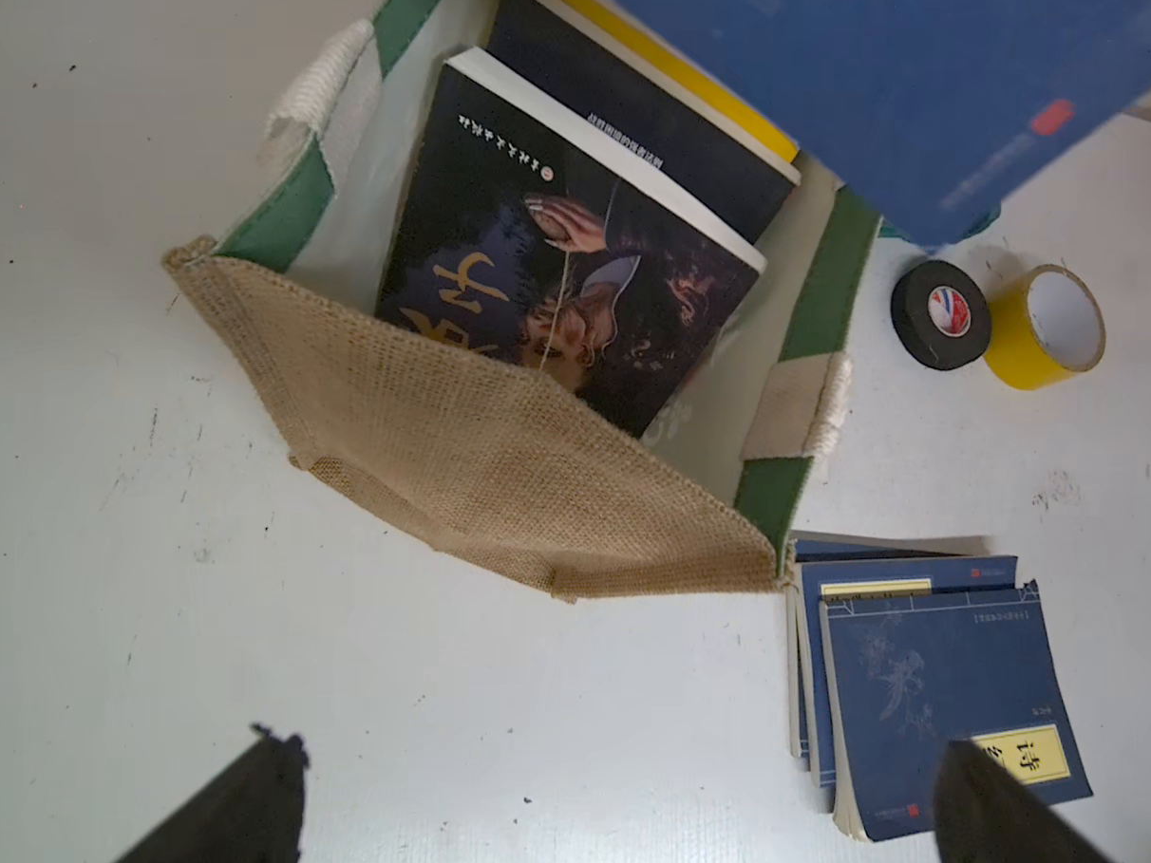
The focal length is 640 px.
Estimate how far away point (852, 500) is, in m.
0.474
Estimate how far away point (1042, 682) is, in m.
0.444
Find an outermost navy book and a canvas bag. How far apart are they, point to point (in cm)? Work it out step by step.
Outermost navy book: at (560, 263), depth ≈ 26.4 cm
Canvas bag: at (446, 437), depth ≈ 20.9 cm
Gap in the image plane ≈ 7.3 cm
Depth gap = 26.4 - 20.9 = 5.5 cm
Straight-line distance = √(gap in the image plane² + depth gap²) = √(7.3² + 5.5²) = 9.1 cm
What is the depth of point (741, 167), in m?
0.276
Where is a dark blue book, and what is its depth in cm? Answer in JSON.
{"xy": [940, 670], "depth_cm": 42.6}
